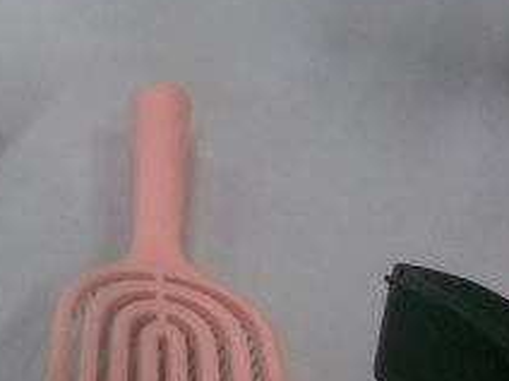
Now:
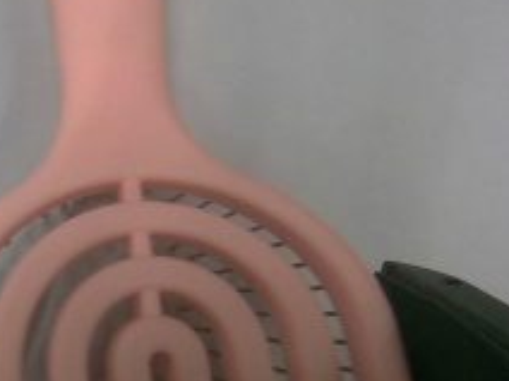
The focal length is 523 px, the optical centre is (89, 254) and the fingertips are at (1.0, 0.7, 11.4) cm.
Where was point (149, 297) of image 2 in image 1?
[161, 314]
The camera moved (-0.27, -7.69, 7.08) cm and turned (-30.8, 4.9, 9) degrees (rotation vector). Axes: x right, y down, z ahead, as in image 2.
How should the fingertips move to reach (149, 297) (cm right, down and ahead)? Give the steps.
In image 1: (161, 314)
Lens distortion: small
Corrected for the turn = (161, 314) rotated by (30.8, -4.9, -9) degrees = (105, 10)
Disparity in y = 10 − 297 = -287 px
Pixels from centre = 10 − 254 = -244 px
Depth = (focal length × move down − pixels from centre × move ahead) / disparity = (523 × (-7.69) − (-244) × 7.08) / (-287) = (-4021.87 − (-1727.52)) / (-287) = -2294.35 / (-287) = 8.0 cm
Right of the camera = (x − centre x) × depth / focal length = (149 − 89) × 8.0 / 523 = 0.9 cm
Down from the camera = (y − centre y) × depth / focal length = (297 − 254) × 8.0 / 523 = 0.7 cm
From the fingertips = (right, down, depth) − fingertips = (0.9, 0.7, 8.0) − (1.0, 0.7, 11.4) = (-0.1, 0.0, -3.4) cm
Would the fingertips close on that exact spot? maybe
